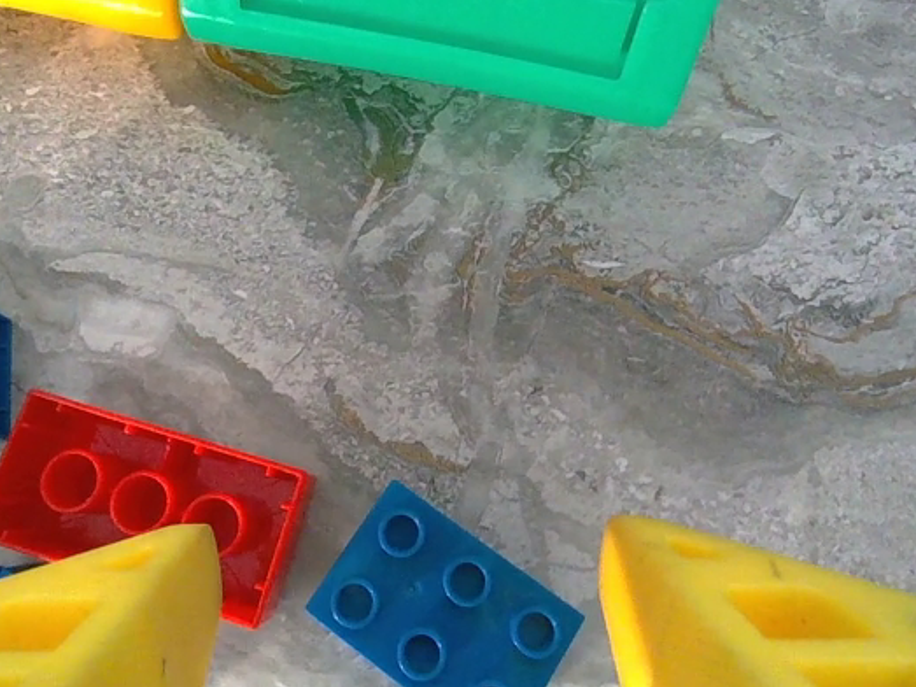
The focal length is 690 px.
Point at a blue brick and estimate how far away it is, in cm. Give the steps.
Location: (445, 610)
Opposite edges: (398, 684), (494, 550)
Size in the image = √((494 − 398)² + (684 − 550)²) = 165 px
True size ≈ 3.1 cm
Depth = focal length × true size ÷ size in the image = 690 × 3.1 ÷ 165 = 13.0 cm
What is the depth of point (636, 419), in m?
0.167
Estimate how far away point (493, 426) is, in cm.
16.7
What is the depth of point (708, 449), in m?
0.164
